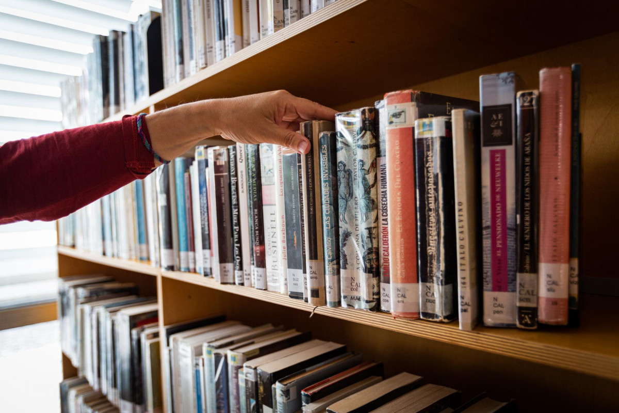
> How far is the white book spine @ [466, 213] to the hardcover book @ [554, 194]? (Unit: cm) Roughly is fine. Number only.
7
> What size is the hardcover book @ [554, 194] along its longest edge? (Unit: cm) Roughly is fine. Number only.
20
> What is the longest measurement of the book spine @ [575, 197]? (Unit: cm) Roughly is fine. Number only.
20
